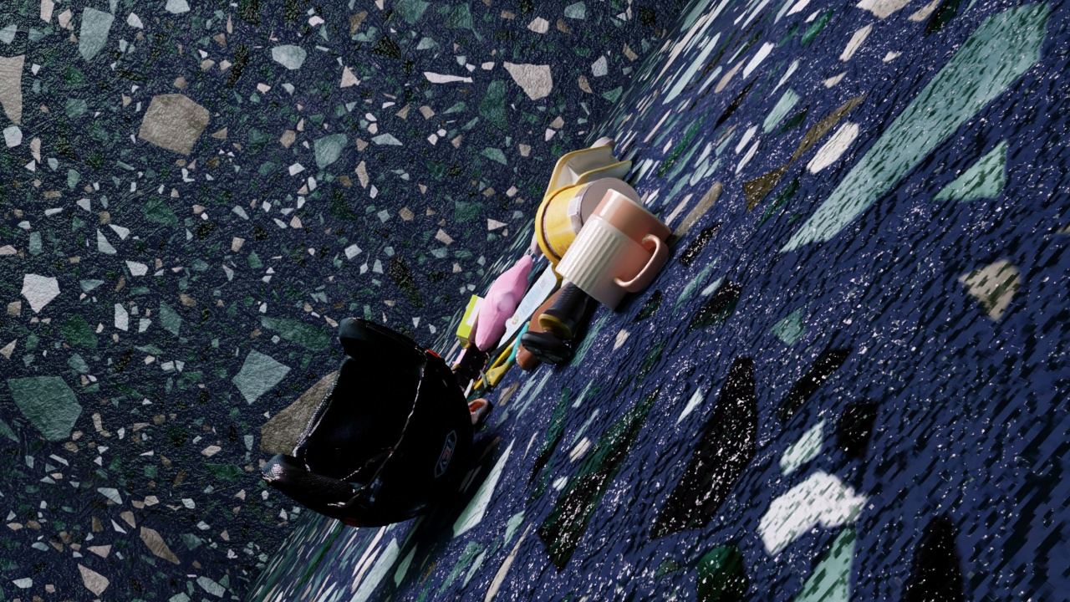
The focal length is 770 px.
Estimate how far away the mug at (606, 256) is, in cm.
81.5
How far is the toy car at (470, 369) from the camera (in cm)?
139.0
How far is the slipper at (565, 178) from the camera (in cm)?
149.0
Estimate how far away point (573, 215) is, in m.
0.942
